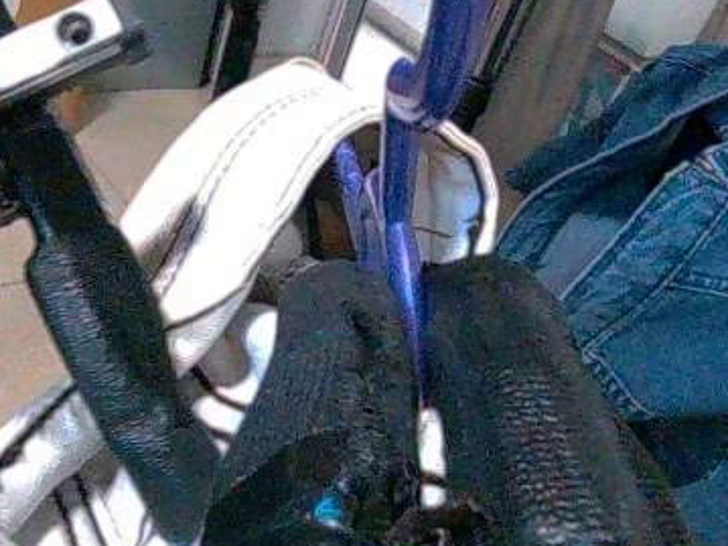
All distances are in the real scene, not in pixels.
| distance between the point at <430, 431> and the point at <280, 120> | 3.7 inches |
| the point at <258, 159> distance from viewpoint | 6.1 inches |
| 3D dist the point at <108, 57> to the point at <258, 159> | 1.3 inches |
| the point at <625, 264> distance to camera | 16.2 inches |
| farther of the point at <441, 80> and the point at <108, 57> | The point at <108, 57> |
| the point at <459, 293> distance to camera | 3.2 inches |
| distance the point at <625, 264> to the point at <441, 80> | 14.3 inches |
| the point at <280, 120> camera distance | 6.2 inches |
